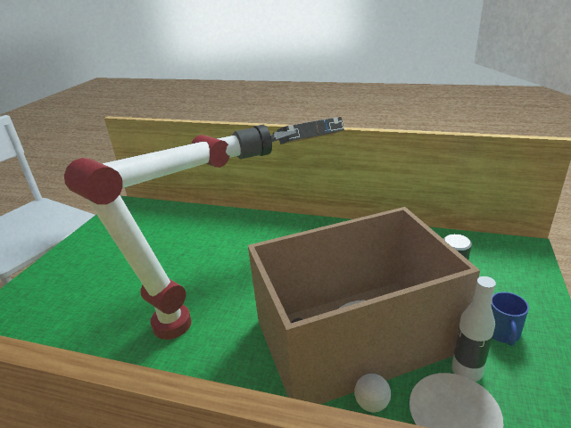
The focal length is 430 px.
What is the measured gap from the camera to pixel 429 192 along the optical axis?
51.55 inches

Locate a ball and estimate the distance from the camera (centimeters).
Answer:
(372, 392), 77.0 centimeters

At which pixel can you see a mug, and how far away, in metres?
(506, 321), 0.886 metres

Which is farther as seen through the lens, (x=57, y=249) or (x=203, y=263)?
(x=57, y=249)

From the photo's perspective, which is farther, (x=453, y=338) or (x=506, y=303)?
(x=506, y=303)

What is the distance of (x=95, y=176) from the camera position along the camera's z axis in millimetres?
740

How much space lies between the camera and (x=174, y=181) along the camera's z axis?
5.216 ft

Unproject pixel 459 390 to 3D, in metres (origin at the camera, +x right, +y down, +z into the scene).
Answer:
(0.333, 0.340, 0.819)

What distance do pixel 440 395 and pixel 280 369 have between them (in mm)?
311

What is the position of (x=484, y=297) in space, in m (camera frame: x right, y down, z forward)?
(0.349, 0.147, 0.748)

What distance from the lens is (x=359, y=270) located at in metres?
1.040

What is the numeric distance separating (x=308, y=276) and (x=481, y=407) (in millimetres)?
431

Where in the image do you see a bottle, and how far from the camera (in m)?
(475,333), 0.774 m

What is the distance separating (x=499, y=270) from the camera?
1118mm

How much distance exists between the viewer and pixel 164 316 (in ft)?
3.233

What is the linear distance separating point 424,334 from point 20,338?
3.007 feet

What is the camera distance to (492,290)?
73.8cm

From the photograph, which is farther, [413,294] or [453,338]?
[453,338]

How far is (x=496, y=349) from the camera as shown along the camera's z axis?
90.1cm

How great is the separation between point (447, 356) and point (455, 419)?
143mm

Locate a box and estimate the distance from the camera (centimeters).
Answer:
(311, 129), 116.1 centimeters
